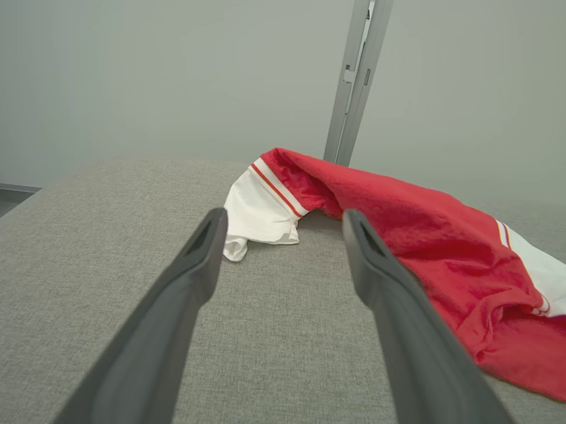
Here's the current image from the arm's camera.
* **direct distance pixel (282, 317)–the garment at (418, 229):** 5.8 inches
* **pixel (443, 294)–pixel (131, 66) distance:** 30.0 inches
* **camera range to the garment at (418, 229):** 10.6 inches
* **pixel (131, 66) z distance from camera:** 25.6 inches
* **which nearer pixel (535, 22) vs pixel (26, 257):** Pixel (26, 257)
* **pixel (443, 294)-pixel (135, 135) closer to camera:** Pixel (443, 294)
